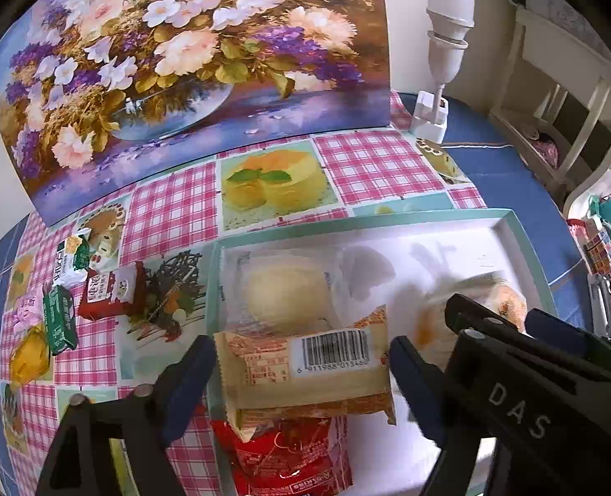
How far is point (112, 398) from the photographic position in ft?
0.507

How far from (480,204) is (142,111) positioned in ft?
1.396

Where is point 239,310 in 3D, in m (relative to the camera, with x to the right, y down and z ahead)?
(-0.044, 0.042, 0.163)

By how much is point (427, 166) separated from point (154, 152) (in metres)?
0.350

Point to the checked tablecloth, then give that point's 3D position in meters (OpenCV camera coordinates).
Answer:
(376,164), at (0.083, -0.099, 0.280)

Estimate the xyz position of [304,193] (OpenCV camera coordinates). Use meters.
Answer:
(-0.001, -0.056, 0.259)

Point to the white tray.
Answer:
[525,255]

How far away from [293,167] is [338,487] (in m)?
0.301

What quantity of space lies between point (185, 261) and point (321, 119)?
239mm

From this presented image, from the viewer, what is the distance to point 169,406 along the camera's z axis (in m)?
0.059

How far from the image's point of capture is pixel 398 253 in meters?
0.215

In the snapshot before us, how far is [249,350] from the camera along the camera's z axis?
12.2 cm

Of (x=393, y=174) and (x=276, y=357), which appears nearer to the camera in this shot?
(x=276, y=357)

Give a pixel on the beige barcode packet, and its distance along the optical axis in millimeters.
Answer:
[305,371], 110 millimeters

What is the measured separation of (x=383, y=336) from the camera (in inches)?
4.71

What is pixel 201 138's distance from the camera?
0.940ft

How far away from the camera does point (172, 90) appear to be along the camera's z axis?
0.234 meters

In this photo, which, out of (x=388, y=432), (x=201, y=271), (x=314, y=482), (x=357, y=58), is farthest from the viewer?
(x=357, y=58)

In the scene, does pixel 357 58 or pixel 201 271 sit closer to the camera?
pixel 201 271

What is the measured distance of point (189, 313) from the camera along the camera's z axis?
0.652ft

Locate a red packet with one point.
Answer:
[293,462]

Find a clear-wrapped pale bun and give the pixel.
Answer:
(285, 290)
